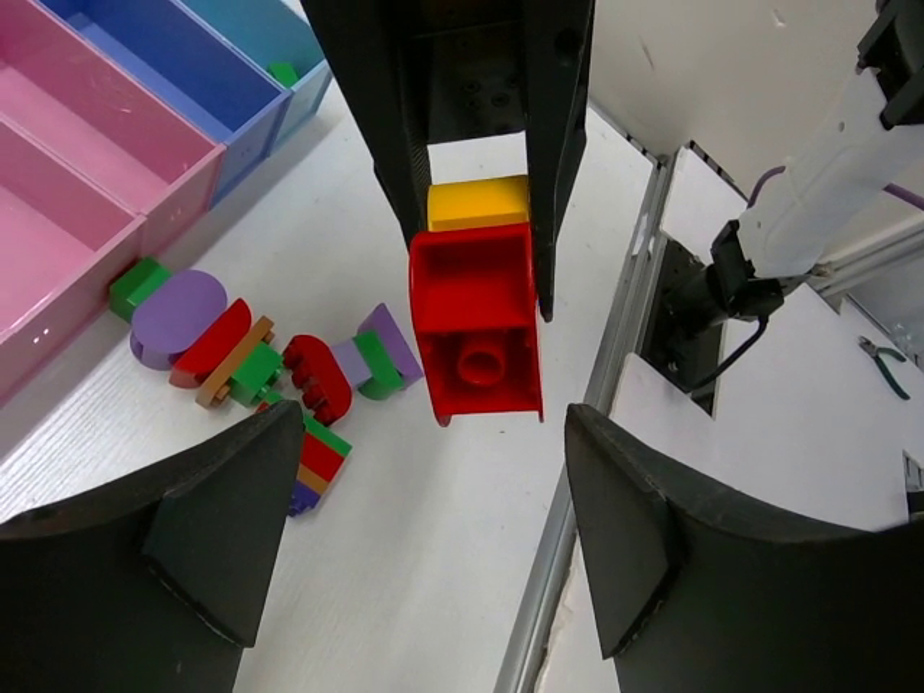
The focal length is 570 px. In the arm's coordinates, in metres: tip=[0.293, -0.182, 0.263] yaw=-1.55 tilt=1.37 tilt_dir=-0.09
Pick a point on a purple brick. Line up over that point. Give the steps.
Purple brick: pixel (168, 324)
Going straight down, the gripper lands at: (245, 538)
Offset right in the image ≈ -0.071 m
Offset up in the image ≈ 0.115 m
Image right, in the arm's axes = (cos(yaw), sin(yaw)) = (cos(-1.55), sin(-1.55)) = (0.021, -1.000)
Image up, in the arm's axes = (-sin(yaw), cos(yaw)) = (1.000, 0.021)
Move = offset right × image right + offset up × image up = -0.071 × (0.021, -1.000) + 0.115 × (1.000, 0.021) = (0.114, 0.073) m
Goal = tip + move = (0.293, -0.182) + (0.114, 0.073) = (0.407, -0.109) m
Distance to move = √(0.114² + 0.073²) = 0.135 m
Lined up before the move (within 0.02 m)? 0.135 ≥ 0.02, so no
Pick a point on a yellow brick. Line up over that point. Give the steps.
Yellow brick: pixel (495, 201)
Going straight down, the gripper lands at: (245, 538)
Offset right in the image ≈ 0.013 m
Offset up in the image ≈ 0.067 m
Image right, in the arm's axes = (cos(yaw), sin(yaw)) = (cos(-1.55), sin(-1.55)) = (0.021, -1.000)
Image up, in the arm's axes = (-sin(yaw), cos(yaw)) = (1.000, 0.021)
Move = offset right × image right + offset up × image up = 0.013 × (0.021, -1.000) + 0.067 × (1.000, 0.021) = (0.067, -0.012) m
Goal = tip + move = (0.293, -0.182) + (0.067, -0.012) = (0.360, -0.194) m
Distance to move = √(0.067² + (-0.012)²) = 0.068 m
Lined up before the move (within 0.02 m)? 0.068 ≥ 0.02, so no
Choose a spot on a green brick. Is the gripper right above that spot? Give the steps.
Green brick: pixel (146, 277)
Going straight down, the gripper lands at: (245, 538)
Offset right in the image ≈ -0.089 m
Offset up in the image ≈ 0.143 m
Image right, in the arm's axes = (cos(yaw), sin(yaw)) = (cos(-1.55), sin(-1.55)) = (0.021, -1.000)
Image up, in the arm's axes = (-sin(yaw), cos(yaw)) = (1.000, 0.021)
Move = offset right × image right + offset up × image up = -0.089 × (0.021, -1.000) + 0.143 × (1.000, 0.021) = (0.141, 0.092) m
Goal = tip + move = (0.293, -0.182) + (0.141, 0.092) = (0.434, -0.090) m
Distance to move = √(0.141² + 0.092²) = 0.168 m
Lined up (within 0.02 m)? 0.168 ≥ 0.02, so no
